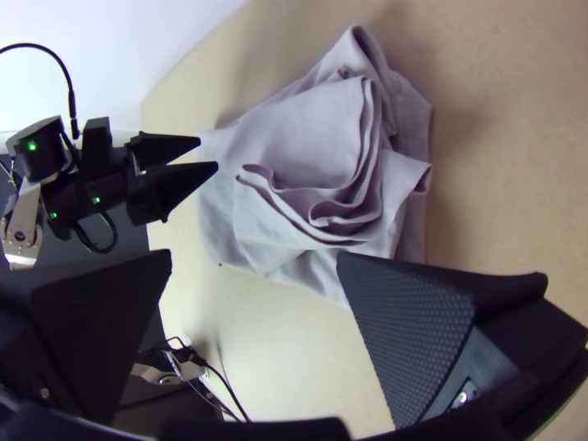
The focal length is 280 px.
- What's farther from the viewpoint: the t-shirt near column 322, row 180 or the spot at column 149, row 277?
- the t-shirt near column 322, row 180
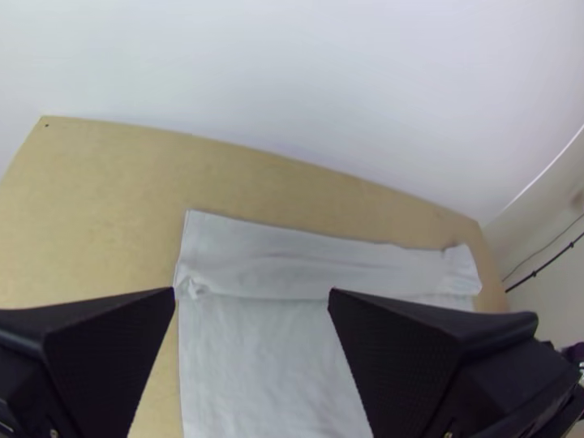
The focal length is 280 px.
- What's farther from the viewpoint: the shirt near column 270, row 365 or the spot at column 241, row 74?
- the spot at column 241, row 74
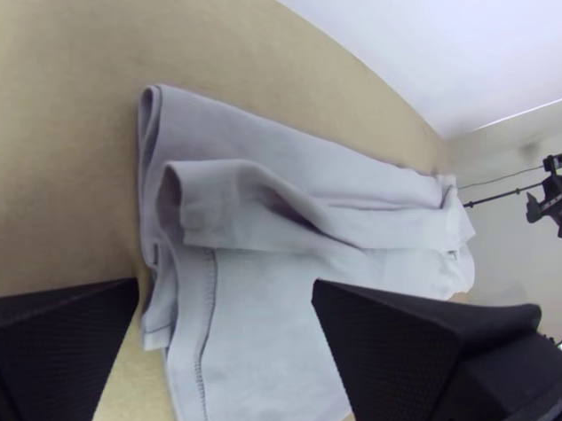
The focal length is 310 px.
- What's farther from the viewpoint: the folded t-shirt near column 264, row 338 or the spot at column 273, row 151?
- the spot at column 273, row 151
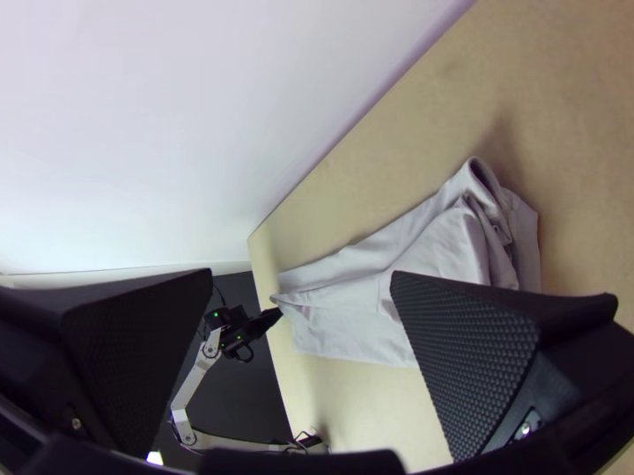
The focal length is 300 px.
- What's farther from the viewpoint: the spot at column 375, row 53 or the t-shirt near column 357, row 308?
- the t-shirt near column 357, row 308
